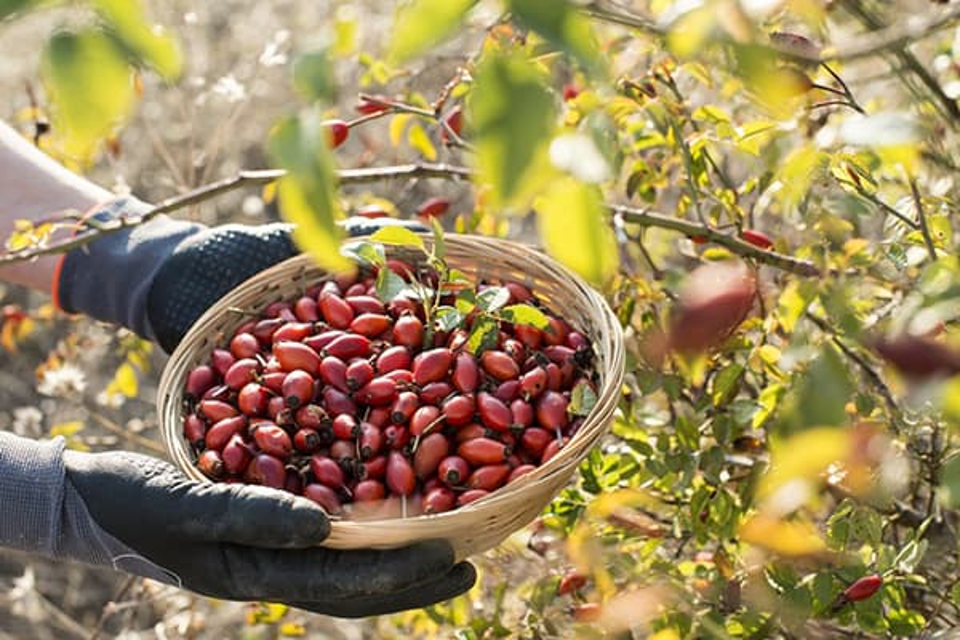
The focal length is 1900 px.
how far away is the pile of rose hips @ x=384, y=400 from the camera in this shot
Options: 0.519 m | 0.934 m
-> 0.934 m
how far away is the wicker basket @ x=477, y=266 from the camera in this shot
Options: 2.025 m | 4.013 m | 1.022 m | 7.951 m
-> 1.022 m
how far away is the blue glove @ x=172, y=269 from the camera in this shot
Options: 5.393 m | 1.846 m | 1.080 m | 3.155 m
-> 1.080 m
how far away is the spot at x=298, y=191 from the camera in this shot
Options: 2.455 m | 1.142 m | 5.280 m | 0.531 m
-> 0.531 m
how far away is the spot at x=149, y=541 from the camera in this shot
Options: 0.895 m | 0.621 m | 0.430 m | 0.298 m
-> 0.895 m
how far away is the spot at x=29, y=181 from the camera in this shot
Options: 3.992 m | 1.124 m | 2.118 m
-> 1.124 m
